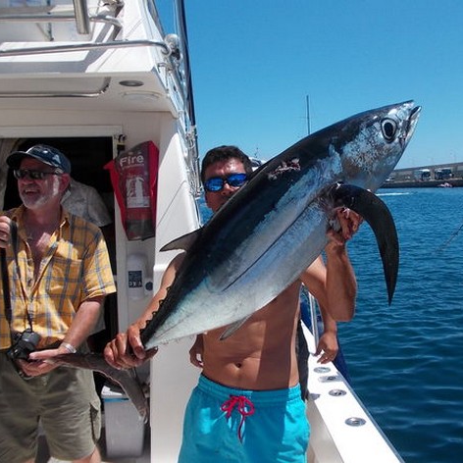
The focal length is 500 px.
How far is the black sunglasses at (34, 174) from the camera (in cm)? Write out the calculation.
Endpoints: (13, 172), (60, 174)
Real size ≈ 18.4 cm
Size in the image = √((60 - 13)² + (174 - 172)²) = 47 px
Distance from the camera = focal length × real size / size in the image = 500 × 18.4 / 47 = 195.7 cm
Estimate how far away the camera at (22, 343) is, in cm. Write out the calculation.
Endpoints: (7, 353), (40, 337)
Real size ≈ 13.9 cm
Size in the image = √((40 - 7)² + (353 - 337)²) = 37 px
Distance from the camera = focal length × real size / size in the image = 500 × 13.9 / 37 = 187.8 cm
